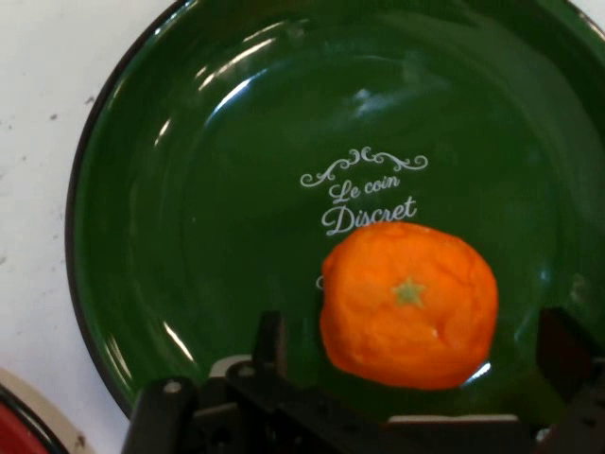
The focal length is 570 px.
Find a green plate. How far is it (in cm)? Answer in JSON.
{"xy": [261, 128], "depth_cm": 24.8}
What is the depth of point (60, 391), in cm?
23.4
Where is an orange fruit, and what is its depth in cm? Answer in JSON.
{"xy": [410, 309], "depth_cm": 18.3}
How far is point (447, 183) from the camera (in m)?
0.238
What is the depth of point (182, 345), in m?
0.227
